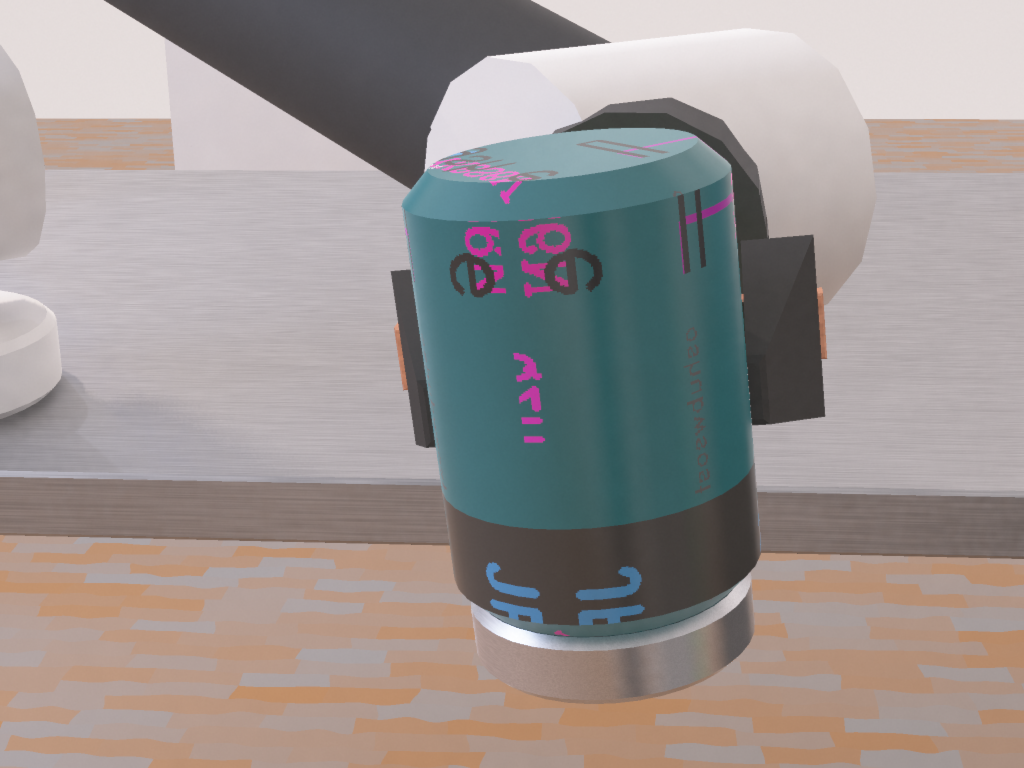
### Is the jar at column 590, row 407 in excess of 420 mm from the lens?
No

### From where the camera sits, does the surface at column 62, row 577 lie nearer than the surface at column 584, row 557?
No

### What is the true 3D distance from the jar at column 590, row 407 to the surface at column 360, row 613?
1789 mm

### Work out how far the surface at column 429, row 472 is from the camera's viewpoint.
677 mm

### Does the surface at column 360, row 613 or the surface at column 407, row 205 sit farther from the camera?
The surface at column 360, row 613

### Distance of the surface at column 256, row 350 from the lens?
840 mm

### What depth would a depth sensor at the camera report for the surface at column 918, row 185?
1201 mm

